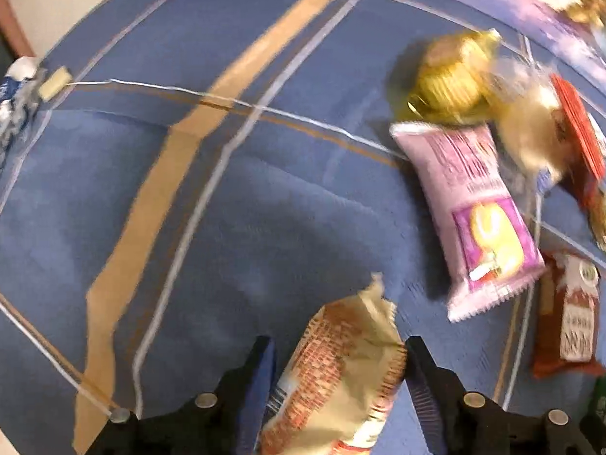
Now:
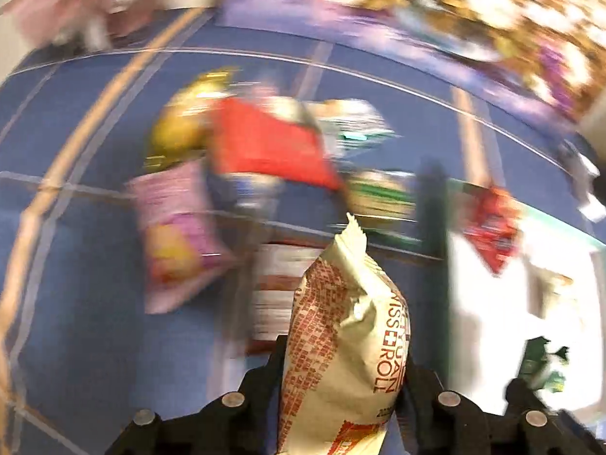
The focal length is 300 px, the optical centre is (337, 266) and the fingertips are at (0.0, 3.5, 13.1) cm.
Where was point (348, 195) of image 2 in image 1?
[605, 215]
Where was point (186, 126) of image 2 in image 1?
[471, 82]
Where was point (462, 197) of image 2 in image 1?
out of view
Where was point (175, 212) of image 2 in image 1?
[495, 192]
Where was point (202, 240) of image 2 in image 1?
[526, 236]
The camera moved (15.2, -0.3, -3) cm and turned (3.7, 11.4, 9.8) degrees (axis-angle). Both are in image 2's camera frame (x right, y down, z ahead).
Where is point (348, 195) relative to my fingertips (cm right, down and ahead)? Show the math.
Same point in image 1: (605, 215)
Lens distortion: too large to triangulate
Depth ≈ 23.9 cm
Right of the camera = (x - centre x) · depth / focal length = (348 - 337) · 23.9 / 300 = 0.9 cm
Down from the camera = (y - centre y) · depth / focal length = (195 - 266) · 23.9 / 300 = -5.7 cm
Offset = (right, down, depth) - fingertips = (0.9, -5.7, 23.9) - (0.0, 3.5, 13.1) = (0.9, -9.2, 10.8) cm
Between the fingers? no
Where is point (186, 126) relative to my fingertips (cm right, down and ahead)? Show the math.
Same point in image 1: (471, 82)
Lens distortion: too large to triangulate
Depth ≈ 19.7 cm
Right of the camera ≈ -12.0 cm
Down from the camera ≈ -11.1 cm
Offset = (right, down, depth) - fingertips = (-12.0, -11.1, 19.7) - (0.0, 3.5, 13.1) = (-12.0, -14.6, 6.6) cm
Between the fingers? no
